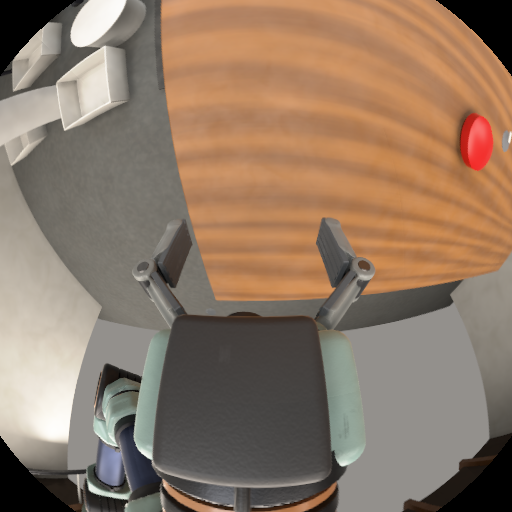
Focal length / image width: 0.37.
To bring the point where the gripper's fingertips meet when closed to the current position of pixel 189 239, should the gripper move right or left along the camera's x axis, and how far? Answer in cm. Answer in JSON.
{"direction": "left", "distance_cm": 4.8}

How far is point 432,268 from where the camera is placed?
0.32 m

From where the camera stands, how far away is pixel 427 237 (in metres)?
0.25

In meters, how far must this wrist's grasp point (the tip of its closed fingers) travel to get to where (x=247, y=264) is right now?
0.17

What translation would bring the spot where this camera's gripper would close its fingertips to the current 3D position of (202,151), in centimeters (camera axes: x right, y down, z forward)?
(-5.6, -9.4, 4.2)

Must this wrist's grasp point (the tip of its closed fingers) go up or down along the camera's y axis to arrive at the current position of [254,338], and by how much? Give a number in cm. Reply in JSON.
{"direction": "down", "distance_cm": 3.5}

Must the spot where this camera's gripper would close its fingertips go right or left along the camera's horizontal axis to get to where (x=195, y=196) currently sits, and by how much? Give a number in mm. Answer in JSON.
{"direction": "left", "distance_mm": 73}

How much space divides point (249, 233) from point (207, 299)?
178.9 centimetres

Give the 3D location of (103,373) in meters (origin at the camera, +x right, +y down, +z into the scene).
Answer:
(-0.213, 0.164, 0.165)

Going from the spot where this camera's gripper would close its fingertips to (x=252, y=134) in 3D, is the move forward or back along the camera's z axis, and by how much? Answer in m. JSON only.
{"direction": "forward", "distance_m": 0.031}

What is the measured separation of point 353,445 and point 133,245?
1.72 m

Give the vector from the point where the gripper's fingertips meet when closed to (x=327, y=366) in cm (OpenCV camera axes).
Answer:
(2.3, 5.1, -8.9)

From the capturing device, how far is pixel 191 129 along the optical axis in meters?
0.16

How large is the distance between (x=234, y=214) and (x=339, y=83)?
201 millimetres

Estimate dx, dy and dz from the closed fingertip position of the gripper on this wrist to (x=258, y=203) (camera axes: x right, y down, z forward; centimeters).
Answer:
(0.5, -4.5, 9.0)

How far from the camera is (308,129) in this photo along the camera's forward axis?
15.9cm

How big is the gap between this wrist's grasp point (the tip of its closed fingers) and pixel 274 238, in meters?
0.13

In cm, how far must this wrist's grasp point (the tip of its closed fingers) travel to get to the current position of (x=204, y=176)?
11.2

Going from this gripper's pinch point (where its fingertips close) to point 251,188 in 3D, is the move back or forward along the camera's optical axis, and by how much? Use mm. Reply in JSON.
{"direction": "forward", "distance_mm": 76}

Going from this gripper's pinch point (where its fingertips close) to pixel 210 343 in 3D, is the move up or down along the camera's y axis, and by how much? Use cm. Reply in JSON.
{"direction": "down", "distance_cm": 3.6}
